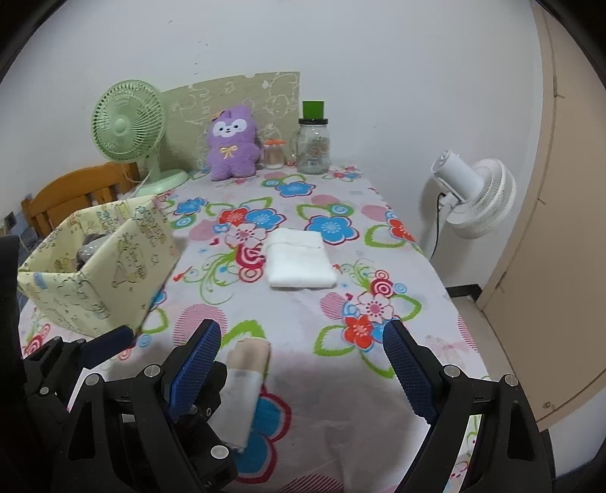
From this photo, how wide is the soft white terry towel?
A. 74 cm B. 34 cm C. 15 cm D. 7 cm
D
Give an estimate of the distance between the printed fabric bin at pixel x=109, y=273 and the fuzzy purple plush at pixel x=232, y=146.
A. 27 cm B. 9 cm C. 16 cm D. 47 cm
D
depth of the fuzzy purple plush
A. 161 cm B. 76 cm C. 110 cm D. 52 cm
D
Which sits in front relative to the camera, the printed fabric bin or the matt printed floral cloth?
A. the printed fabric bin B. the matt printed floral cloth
A
